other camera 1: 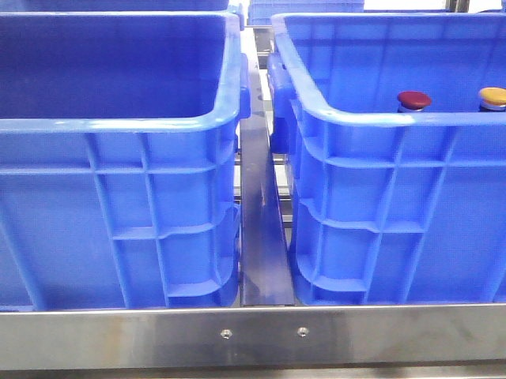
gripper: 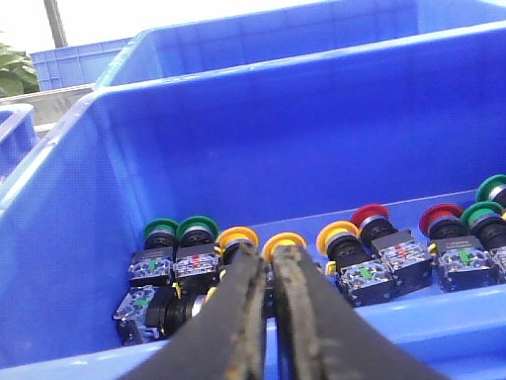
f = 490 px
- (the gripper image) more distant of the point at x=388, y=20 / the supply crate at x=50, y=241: the point at x=388, y=20
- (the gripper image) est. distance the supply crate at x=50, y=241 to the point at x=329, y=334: 0.24 meters
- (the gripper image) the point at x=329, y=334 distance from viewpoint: 0.07 meters
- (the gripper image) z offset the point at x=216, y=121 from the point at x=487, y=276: 0.08 meters
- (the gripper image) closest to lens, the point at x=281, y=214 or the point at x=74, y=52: the point at x=281, y=214
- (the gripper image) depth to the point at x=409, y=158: 0.45 meters
